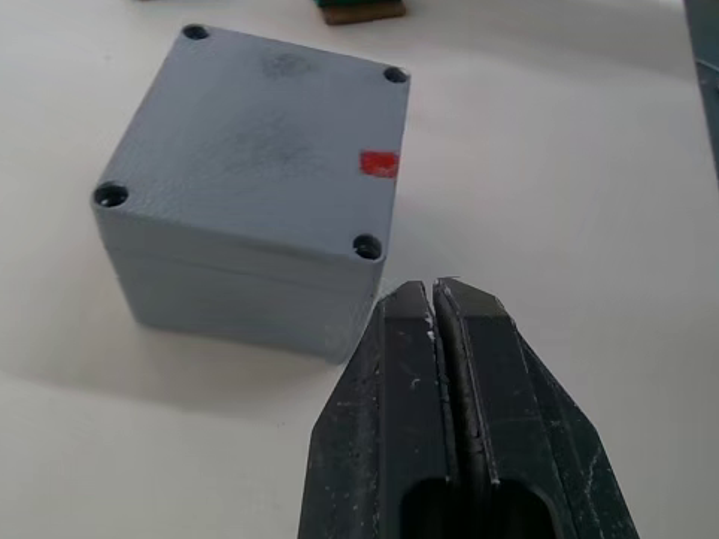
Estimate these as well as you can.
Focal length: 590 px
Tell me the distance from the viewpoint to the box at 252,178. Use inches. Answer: 5.8 in
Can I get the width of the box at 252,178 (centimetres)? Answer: 7.0 cm
